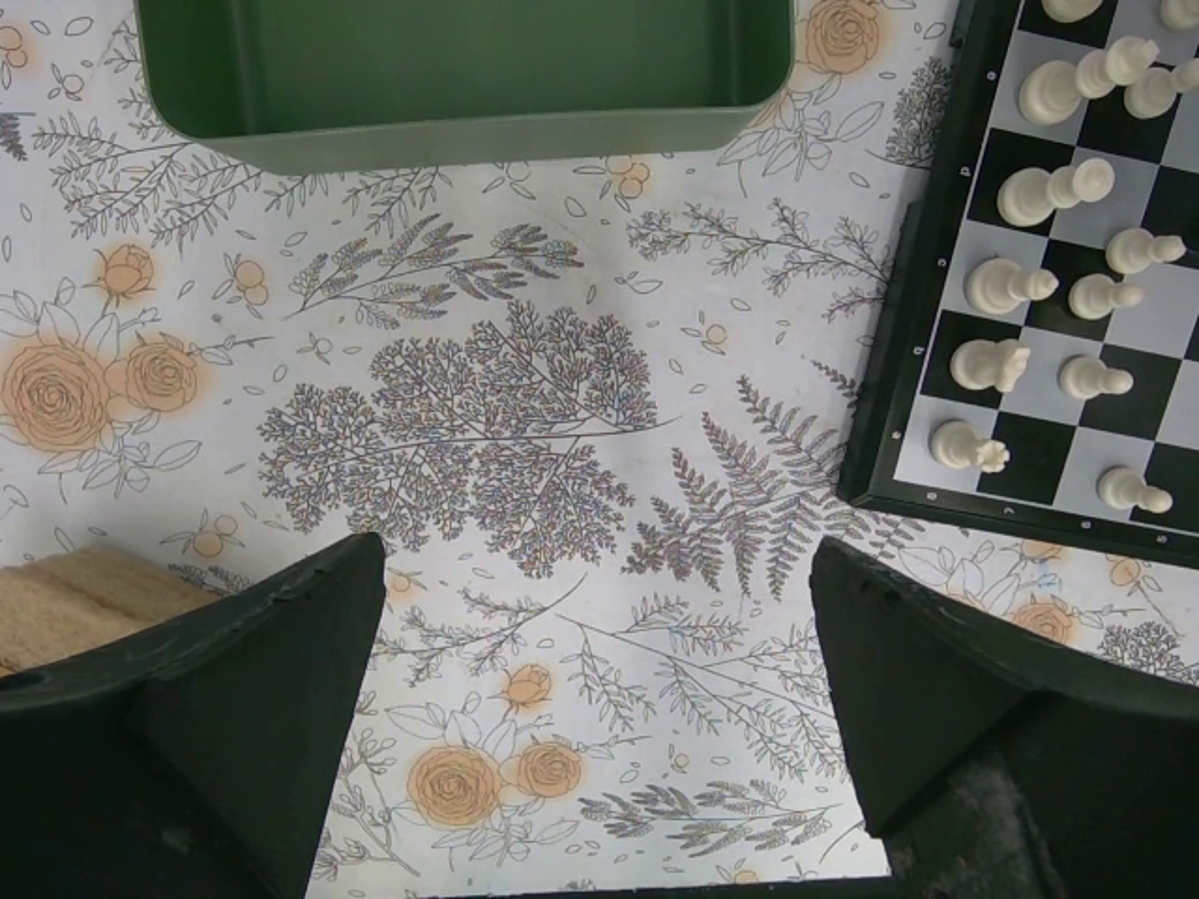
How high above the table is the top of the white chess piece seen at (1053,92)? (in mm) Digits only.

50

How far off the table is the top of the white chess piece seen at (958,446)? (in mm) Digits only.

30

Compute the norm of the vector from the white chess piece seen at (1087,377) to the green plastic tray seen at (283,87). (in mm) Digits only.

306

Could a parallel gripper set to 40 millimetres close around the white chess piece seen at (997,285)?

Yep.

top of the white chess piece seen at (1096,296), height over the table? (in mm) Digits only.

24

